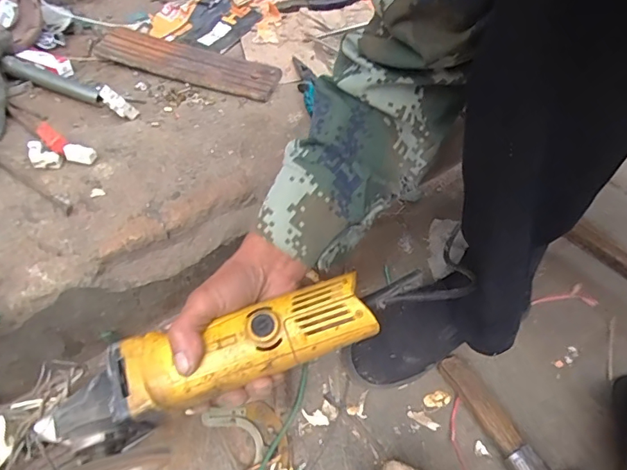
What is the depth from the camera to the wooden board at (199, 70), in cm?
65.6
